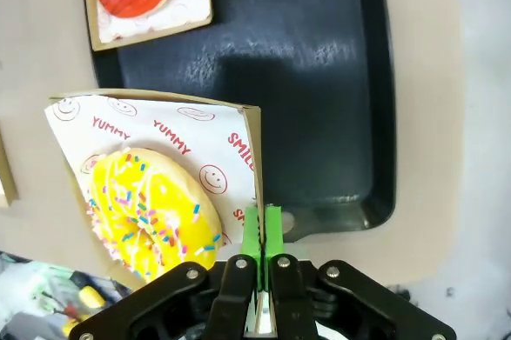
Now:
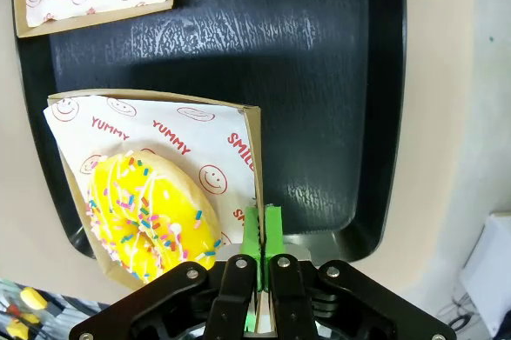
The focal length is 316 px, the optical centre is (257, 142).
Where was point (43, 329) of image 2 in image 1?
hidden
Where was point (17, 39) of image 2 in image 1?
[93, 52]
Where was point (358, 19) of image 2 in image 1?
[354, 19]
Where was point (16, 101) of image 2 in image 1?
hidden
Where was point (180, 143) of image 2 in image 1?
moved
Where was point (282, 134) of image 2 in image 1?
[303, 117]
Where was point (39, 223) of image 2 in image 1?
hidden
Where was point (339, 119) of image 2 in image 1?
[349, 101]
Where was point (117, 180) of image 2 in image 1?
moved
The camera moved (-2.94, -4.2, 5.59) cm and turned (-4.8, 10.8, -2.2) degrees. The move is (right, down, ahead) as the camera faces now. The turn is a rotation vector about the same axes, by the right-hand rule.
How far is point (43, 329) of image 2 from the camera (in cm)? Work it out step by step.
Same point in image 1: hidden, so can't triangulate
Estimated depth ≈ 61.4 cm
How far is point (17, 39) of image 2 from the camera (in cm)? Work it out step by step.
Same point in image 1: (93, 52)
Lens distortion: too large to triangulate
Estimated depth ≈ 18.7 cm
